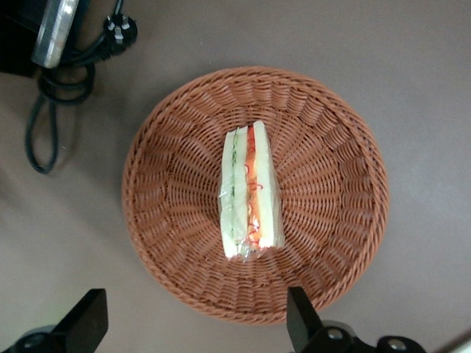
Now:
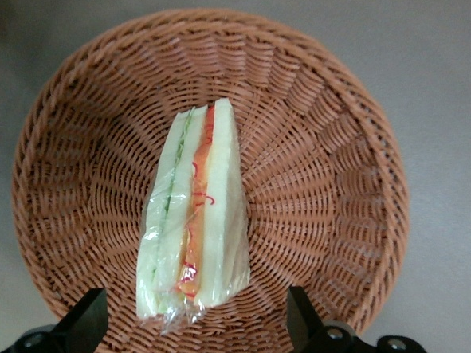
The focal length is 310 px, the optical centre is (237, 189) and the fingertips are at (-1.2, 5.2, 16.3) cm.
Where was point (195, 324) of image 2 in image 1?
[247, 280]
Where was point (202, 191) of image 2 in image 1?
[253, 182]
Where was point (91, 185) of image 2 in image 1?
[167, 186]
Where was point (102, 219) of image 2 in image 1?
[177, 210]
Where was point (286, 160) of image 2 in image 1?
[303, 157]
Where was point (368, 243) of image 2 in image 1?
[364, 209]
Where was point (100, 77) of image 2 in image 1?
[177, 114]
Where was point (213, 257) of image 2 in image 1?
[268, 220]
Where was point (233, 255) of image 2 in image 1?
[276, 220]
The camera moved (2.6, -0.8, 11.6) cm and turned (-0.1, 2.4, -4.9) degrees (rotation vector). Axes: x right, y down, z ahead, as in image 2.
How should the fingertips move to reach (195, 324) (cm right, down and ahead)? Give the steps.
In image 1: (247, 280)
Lens distortion: small
Without the rotation = (247, 280) rotated by (0.1, -2.4, 4.9) degrees = (226, 279)
Parallax in y = 279 - 324 = -45 px
Pixels from centre = 279 - 189 = 90 px
Depth = (focal length × move down - pixels from centre × move ahead) / parallax = (310 × (-0.8) - 90 × 11.6) / (-45) = (-248 - 1044) / (-45) = -1292 / (-45) = 28.7 cm
Right of the camera = (x - centre x) × depth / focal length = (195 - 237) × 28.7 / 310 = -3.9 cm
Down from the camera = (y - centre y) × depth / focal length = (324 - 189) × 28.7 / 310 = 12.5 cm
From the fingertips = (right, down, depth) - fingertips = (-3.9, 12.5, 28.7) - (-1.2, 5.2, 16.3) = (-2.7, 7.3, 12.4) cm
Between the fingers? no
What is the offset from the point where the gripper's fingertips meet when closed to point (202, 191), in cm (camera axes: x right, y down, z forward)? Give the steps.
In image 1: (253, 182)
Lens distortion: small
Without the rotation = (253, 182) rotated by (0.1, -2.4, 4.9) degrees = (241, 182)
Parallax in x = 241 - 202 = 39 px
Pixels from centre = 241 - 237 = 4 px
Depth = (focal length × move right - pixels from centre × move ahead) / parallax = (310 × 2.6 - 4 × 11.6) / 39 = (806 - 46.4) / 39 = 759.6 / 39 = 19.5 cm
Right of the camera = (x - centre x) × depth / focal length = (202 - 237) × 19.5 / 310 = -2.2 cm
Down from the camera = (y - centre y) × depth / focal length = (191 - 189) × 19.5 / 310 = 0.1 cm
From the fingertips = (right, down, depth) - fingertips = (-2.2, 0.1, 19.5) - (-1.2, 5.2, 16.3) = (-1.0, -5.1, 3.2) cm
Between the fingers? no
